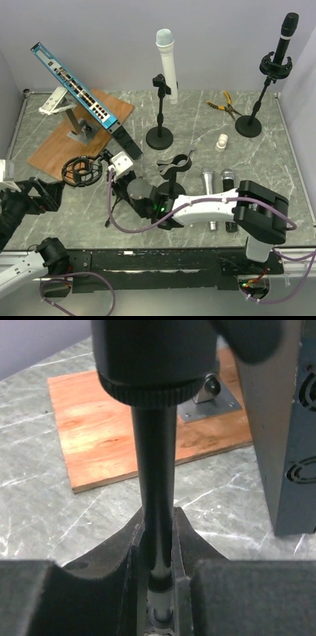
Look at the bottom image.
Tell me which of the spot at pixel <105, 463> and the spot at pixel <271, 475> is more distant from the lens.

The more distant is the spot at pixel <105, 463>.

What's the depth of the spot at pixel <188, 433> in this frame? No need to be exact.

The depth is 0.41 m.

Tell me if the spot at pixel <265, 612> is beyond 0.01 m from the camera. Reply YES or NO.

YES

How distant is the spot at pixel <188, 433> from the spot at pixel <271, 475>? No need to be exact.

0.16 m

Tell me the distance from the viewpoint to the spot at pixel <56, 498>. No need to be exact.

0.36 m from the camera.

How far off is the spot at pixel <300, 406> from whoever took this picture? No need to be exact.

Close to 0.16 m.

